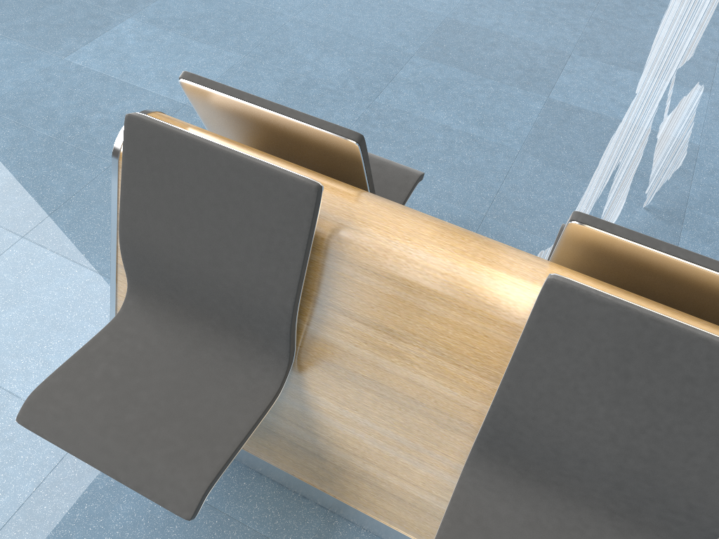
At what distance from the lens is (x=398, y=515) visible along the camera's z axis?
162 cm

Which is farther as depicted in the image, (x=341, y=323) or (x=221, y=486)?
(x=221, y=486)

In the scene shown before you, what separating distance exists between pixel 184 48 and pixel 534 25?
6.49ft

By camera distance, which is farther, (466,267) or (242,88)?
(242,88)

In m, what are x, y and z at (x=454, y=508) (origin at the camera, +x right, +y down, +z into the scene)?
(0.21, 0.52, 1.36)

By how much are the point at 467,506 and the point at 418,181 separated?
1.05 meters

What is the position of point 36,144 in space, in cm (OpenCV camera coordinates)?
(-138, -53, 265)

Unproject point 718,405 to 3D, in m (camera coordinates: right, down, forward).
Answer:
(0.63, 0.24, 1.10)

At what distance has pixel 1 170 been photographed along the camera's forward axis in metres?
2.53

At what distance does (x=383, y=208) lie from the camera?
54.3 inches

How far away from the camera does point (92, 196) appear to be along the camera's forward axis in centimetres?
246

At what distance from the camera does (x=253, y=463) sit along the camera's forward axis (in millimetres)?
1772

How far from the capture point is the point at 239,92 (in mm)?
1455

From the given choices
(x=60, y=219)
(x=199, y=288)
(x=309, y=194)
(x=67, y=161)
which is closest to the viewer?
(x=309, y=194)

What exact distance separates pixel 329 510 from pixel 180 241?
2.78ft

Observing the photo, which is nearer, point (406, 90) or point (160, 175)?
point (160, 175)

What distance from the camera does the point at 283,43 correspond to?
3303mm

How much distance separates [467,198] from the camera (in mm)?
2593

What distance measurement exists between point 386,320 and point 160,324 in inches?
24.4

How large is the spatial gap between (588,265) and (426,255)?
1.24ft

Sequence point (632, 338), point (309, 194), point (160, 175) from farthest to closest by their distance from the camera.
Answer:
point (160, 175) → point (309, 194) → point (632, 338)

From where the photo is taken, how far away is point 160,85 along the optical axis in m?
2.98

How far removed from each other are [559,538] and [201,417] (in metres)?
0.84
